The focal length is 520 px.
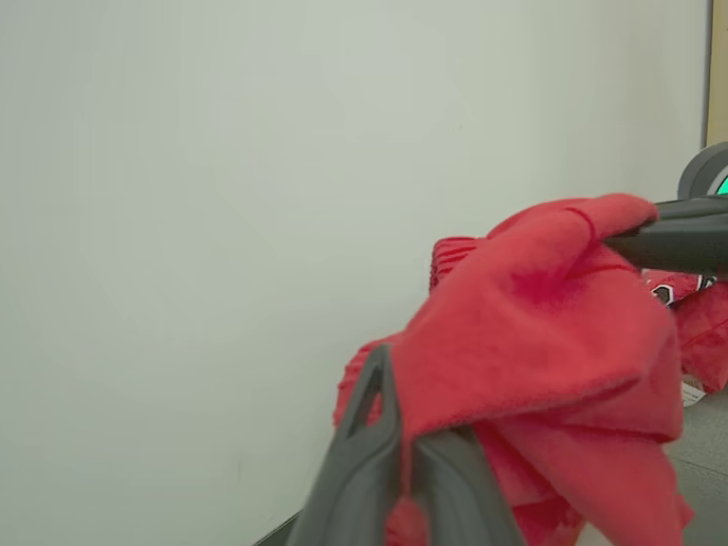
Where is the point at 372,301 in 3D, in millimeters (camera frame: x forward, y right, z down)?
(978, 19, 54)

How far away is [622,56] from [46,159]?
145.9 centimetres

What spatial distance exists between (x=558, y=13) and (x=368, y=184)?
0.716 m

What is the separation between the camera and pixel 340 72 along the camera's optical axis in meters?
0.887

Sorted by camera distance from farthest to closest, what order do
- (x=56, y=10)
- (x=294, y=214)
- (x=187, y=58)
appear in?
(x=294, y=214) > (x=187, y=58) > (x=56, y=10)

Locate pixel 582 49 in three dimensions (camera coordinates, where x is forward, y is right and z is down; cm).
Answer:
(132.4, 56.4, -57.8)

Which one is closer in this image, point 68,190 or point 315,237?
point 68,190

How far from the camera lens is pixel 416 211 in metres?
1.022

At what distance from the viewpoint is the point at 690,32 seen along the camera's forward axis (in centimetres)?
173.9

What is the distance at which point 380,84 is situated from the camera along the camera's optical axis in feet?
3.073

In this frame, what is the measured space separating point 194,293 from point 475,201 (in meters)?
0.633

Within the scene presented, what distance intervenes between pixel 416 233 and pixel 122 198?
52.7cm

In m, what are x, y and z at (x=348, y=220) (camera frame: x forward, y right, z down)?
(0.927, -0.024, -0.091)

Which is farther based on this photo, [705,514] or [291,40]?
[291,40]

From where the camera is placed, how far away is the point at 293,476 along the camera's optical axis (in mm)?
906

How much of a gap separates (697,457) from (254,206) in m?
0.669

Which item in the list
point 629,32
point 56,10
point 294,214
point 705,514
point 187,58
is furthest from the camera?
point 629,32

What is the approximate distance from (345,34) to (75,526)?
0.842 metres

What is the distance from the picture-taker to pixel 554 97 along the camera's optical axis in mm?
1272

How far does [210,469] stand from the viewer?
80.7cm

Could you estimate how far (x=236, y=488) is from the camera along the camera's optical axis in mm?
838

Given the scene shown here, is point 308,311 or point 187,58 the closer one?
point 187,58

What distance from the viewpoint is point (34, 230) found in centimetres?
65.3
